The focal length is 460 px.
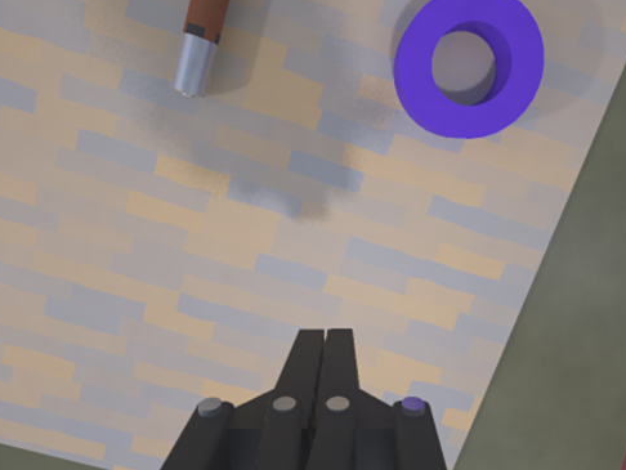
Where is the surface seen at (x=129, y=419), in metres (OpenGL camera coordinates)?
(-0.092, -0.093, -0.240)

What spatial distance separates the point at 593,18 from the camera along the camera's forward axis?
0.610ft

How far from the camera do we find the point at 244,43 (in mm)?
197

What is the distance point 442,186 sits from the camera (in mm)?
205

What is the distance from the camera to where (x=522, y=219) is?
207 mm

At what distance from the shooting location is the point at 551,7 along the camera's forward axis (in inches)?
7.32

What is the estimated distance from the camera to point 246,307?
22.3 centimetres

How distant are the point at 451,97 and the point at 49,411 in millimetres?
247

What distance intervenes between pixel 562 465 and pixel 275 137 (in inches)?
9.02

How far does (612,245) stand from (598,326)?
4.2 cm

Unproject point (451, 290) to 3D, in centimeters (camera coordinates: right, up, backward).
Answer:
(6.7, -2.7, -21.6)

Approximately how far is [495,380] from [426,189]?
0.350 ft

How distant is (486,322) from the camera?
219mm

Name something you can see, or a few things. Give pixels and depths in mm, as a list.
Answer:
- battery (202,28): 183 mm

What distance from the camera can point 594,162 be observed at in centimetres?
20.1
